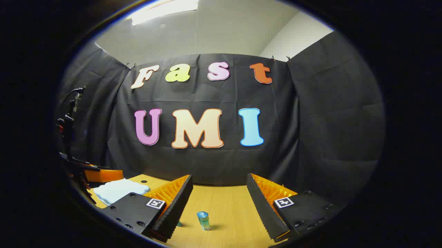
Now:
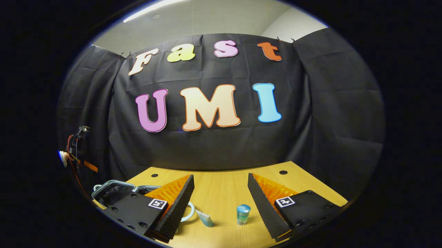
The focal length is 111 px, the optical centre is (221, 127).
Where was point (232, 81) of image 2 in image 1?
[219, 105]
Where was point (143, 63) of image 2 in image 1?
[144, 79]
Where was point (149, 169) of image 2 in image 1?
[140, 176]
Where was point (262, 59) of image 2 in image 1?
[252, 82]
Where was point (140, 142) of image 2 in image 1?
[134, 152]
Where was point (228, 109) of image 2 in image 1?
[212, 132]
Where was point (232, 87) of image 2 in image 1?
[219, 112]
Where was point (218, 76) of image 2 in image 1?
[207, 100]
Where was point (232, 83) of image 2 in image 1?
[220, 107]
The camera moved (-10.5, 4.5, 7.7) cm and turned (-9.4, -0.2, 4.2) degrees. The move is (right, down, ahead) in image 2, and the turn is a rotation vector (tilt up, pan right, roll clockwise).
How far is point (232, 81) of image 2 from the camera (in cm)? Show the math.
Match in image 1: (219, 105)
Lens distortion: too large to triangulate
Depth ≈ 73.0 cm
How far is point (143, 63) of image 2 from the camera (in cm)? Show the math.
Match in image 1: (144, 79)
Lens distortion: too large to triangulate
Depth ≈ 71.1 cm
